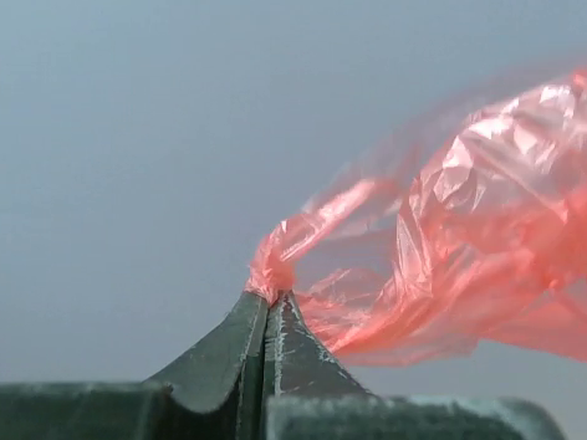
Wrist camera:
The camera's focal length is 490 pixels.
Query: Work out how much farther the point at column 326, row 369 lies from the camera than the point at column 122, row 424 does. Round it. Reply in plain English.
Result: 2 inches.
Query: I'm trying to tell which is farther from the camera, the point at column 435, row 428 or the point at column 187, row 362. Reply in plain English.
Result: It would be the point at column 187, row 362.
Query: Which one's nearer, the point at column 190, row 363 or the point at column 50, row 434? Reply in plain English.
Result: Looks like the point at column 50, row 434.
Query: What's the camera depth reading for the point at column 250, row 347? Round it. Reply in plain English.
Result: 4 inches or so.
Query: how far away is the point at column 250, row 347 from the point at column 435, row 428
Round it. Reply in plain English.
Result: ~3 inches
